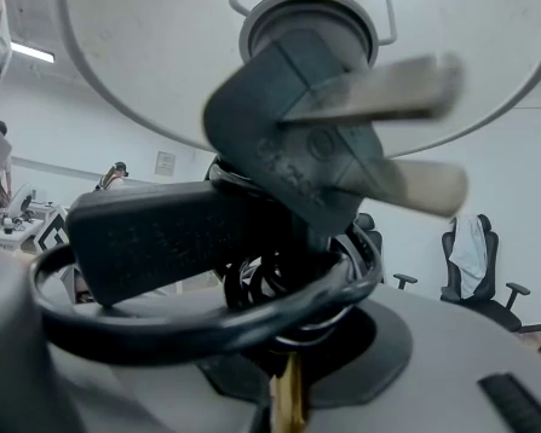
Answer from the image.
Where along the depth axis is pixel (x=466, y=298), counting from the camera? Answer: about 90 centimetres
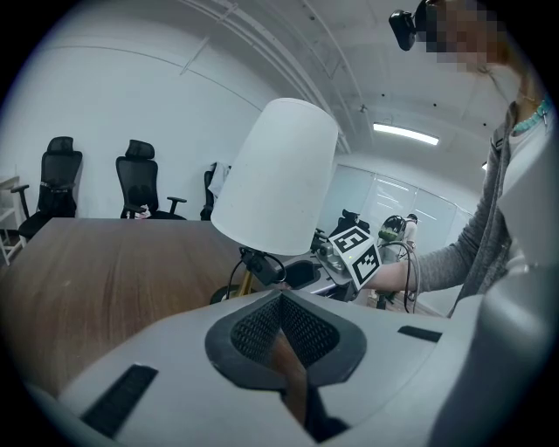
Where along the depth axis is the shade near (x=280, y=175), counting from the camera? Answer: about 12 centimetres
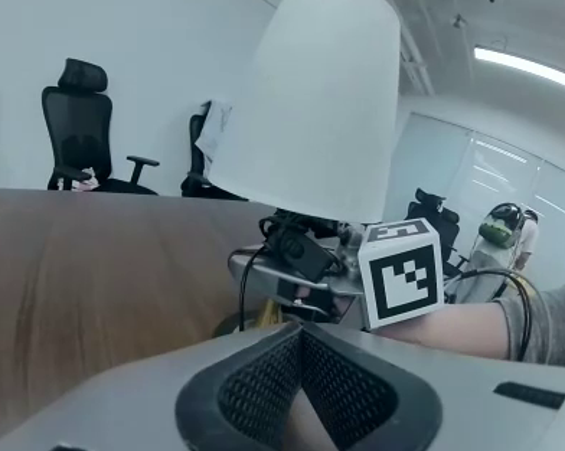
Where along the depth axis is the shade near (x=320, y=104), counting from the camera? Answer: about 11 centimetres
